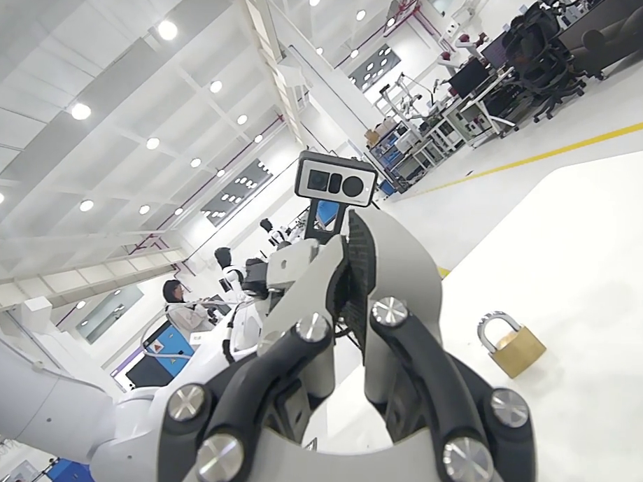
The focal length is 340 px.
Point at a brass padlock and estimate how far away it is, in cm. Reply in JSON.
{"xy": [520, 348], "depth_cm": 30.0}
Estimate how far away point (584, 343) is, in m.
0.271
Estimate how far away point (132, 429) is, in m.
0.402
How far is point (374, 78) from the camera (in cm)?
633.3
